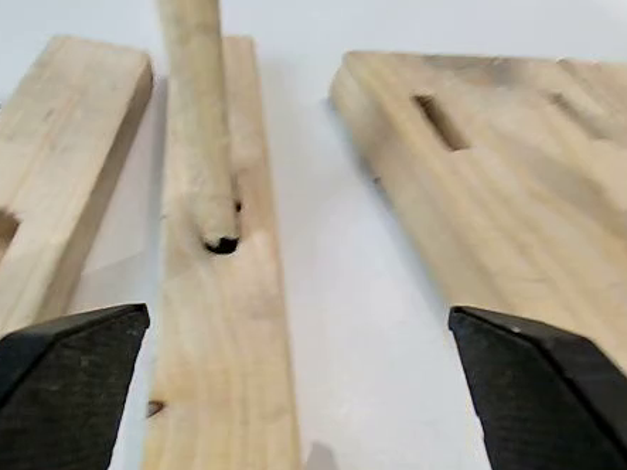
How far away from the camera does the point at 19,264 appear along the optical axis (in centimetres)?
11.2

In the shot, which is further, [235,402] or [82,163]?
[82,163]

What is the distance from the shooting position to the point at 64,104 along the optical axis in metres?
0.15

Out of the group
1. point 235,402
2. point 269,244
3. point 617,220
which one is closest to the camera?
point 235,402

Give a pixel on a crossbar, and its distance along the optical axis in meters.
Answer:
(191, 75), 0.091 meters

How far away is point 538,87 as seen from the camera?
9.27 inches

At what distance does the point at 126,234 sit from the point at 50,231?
0.03 metres

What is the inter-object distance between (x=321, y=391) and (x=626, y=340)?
3.86 inches

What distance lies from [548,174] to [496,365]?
135 mm

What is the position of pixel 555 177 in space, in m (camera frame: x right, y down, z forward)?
(0.100, -0.023, 0.187)

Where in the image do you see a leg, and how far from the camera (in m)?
[221, 387], 0.103 m

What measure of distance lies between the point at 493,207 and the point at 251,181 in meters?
0.09

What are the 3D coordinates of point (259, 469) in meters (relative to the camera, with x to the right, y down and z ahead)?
(-0.012, 0.054, 0.092)

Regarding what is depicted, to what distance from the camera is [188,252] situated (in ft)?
0.42

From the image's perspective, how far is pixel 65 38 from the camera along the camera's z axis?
17.5 centimetres

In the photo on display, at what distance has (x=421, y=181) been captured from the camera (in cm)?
17.0

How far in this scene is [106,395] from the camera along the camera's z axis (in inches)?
2.96

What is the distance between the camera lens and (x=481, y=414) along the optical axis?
0.272 ft
